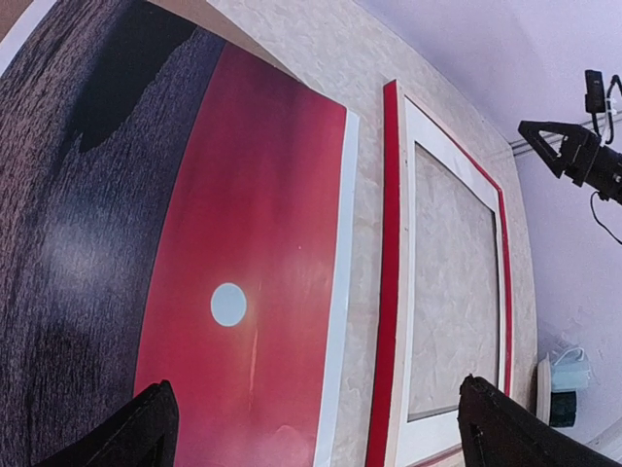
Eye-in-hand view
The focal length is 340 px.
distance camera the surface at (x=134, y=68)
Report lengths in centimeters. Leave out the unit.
18.9

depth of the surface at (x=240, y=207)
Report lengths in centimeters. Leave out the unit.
22.2

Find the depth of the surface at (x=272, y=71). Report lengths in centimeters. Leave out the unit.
26.7

